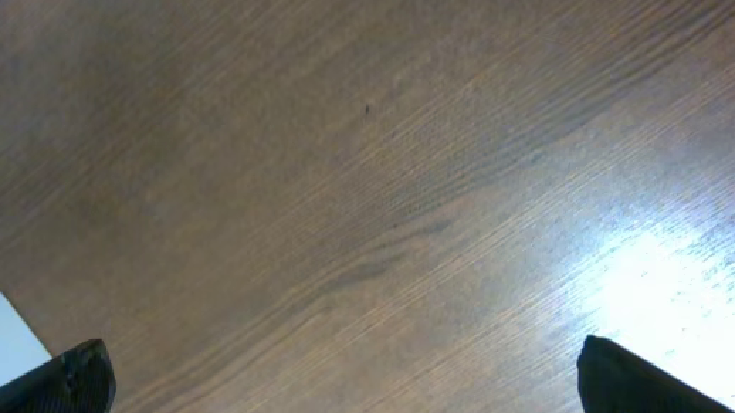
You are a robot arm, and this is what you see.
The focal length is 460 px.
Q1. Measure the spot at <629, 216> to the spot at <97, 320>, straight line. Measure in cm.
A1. about 37.1 cm

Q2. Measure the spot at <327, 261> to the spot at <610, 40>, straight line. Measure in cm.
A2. about 22.9 cm

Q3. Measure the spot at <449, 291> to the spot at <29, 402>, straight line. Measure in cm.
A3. about 27.0 cm

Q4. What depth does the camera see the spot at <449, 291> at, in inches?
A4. about 12.4 in

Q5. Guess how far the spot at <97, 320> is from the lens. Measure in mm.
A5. about 320 mm

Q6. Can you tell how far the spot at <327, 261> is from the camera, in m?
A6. about 0.313 m

